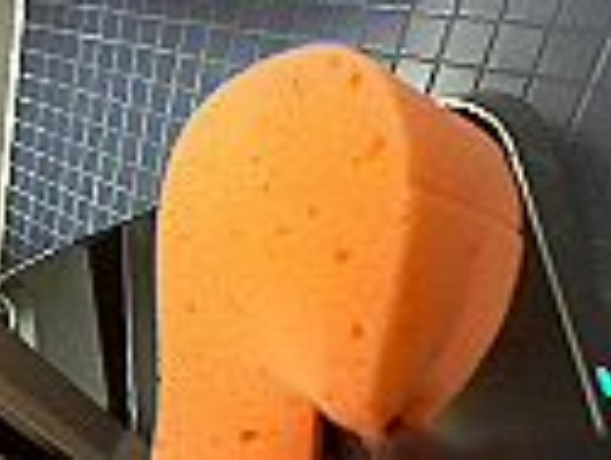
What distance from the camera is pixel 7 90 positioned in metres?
0.904

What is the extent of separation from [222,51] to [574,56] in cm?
46.2

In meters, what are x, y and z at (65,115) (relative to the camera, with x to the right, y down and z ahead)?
(-0.493, -0.237, 0.847)

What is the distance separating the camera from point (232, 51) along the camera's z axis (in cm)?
64.9

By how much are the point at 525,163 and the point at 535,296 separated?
0.256 feet

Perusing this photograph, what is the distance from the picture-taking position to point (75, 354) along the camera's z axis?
1.518ft

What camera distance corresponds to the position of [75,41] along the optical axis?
813mm

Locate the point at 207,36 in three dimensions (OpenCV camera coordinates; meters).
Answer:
(-0.155, -0.306, 0.667)

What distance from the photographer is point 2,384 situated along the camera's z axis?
0.712 feet

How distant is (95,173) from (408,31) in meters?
0.635

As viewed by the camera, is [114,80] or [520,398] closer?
[520,398]

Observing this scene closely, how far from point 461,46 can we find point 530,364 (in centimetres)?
38.3

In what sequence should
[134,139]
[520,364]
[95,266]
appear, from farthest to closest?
[134,139]
[95,266]
[520,364]

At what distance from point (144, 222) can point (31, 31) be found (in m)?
0.692

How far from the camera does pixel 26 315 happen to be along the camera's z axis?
508mm

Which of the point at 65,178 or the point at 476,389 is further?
the point at 65,178

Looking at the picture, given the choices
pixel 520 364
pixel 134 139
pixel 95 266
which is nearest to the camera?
pixel 520 364

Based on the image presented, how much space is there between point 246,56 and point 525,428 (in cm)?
57.5

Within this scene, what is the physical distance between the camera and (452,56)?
0.512 m

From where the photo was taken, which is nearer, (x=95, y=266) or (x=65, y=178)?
(x=95, y=266)

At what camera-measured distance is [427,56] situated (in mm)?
522

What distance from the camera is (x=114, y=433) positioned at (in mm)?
268

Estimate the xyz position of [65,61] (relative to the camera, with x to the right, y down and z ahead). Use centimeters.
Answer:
(-48.4, -34.1, 83.1)
